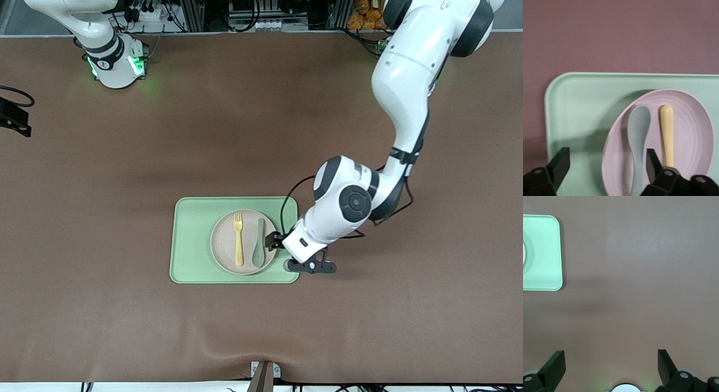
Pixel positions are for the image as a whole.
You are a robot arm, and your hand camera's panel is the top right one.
* **closer: the spoon at pixel (637, 134) or the plate at pixel (690, 131):** the spoon
* **the tray at pixel (579, 110) z distance from camera:** 20.7 cm
* **less depth (the spot at pixel (531, 143) vs the spot at pixel (718, 127)):** the spot at pixel (531, 143)
* **3D distance between the spoon at pixel (637, 134) and the spot at pixel (527, 169):** 14.6 cm
* **the spot at pixel (536, 130) range from camera:** 19.4 cm
